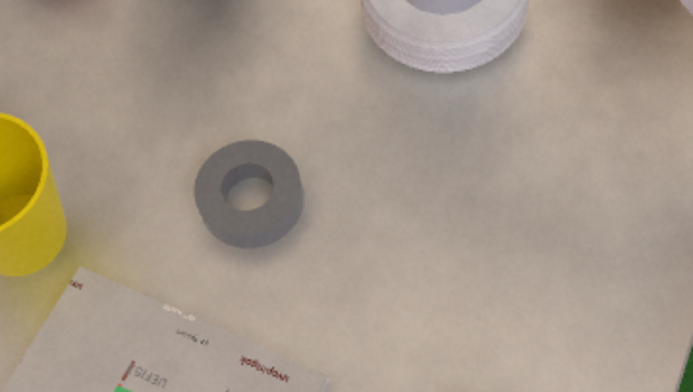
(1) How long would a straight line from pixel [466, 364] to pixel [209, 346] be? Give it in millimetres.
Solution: Straight line: 149 millimetres.
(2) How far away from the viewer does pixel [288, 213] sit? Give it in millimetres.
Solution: Estimated at 777 millimetres.
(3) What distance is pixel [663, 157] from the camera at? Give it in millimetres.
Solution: Approximately 793 millimetres.
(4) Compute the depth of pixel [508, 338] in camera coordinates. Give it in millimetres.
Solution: It's about 749 millimetres away.
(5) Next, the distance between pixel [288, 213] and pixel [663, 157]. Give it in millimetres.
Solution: Close to 234 millimetres.
